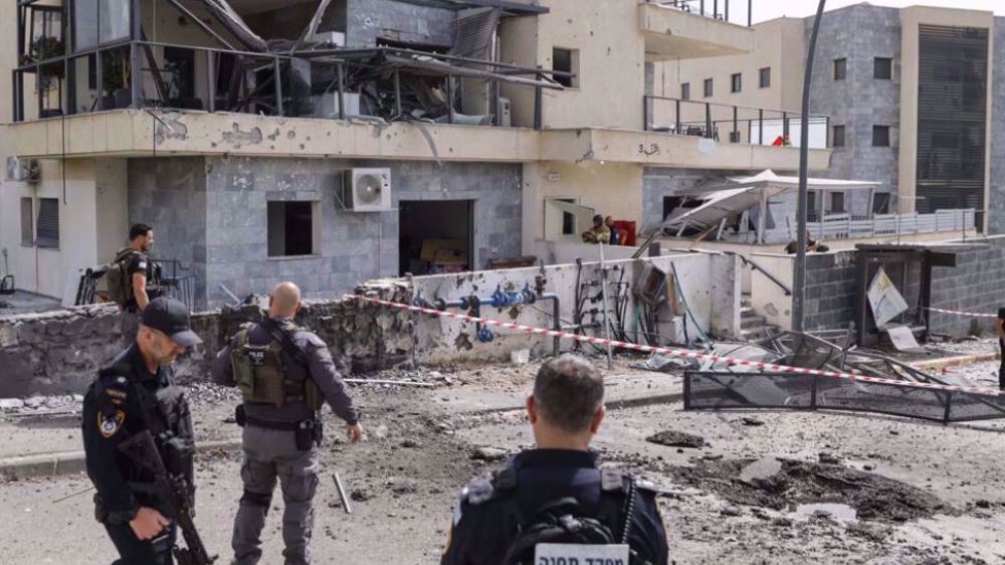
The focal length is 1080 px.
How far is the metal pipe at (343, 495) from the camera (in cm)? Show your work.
Edge pixels: (334, 471), (349, 513)
Actual size: about 32.3 cm
Apparent size = sqrt((349 - 334)^2 + (513 - 471)^2) = 45 px
Distance = focal length * actual size / apparent size = 1080 * 32.3 / 45 = 775.2 cm
